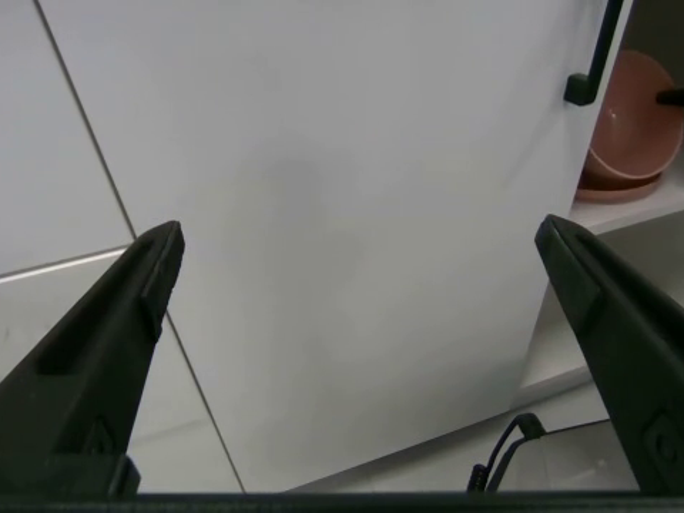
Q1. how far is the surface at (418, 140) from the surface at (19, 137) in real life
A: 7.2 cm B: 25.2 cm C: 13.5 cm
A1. B

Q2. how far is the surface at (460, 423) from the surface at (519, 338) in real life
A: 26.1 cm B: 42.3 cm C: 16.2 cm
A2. C

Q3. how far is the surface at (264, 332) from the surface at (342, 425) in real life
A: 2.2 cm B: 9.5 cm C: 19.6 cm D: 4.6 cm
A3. C

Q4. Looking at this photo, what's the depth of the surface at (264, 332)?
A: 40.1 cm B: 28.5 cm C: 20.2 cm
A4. A

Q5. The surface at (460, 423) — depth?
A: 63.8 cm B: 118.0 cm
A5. A

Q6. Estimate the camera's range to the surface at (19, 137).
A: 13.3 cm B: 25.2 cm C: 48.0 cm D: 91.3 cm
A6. B

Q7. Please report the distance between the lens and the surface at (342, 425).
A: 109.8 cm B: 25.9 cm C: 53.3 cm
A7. C

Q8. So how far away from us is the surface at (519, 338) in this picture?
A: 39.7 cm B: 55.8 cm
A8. B

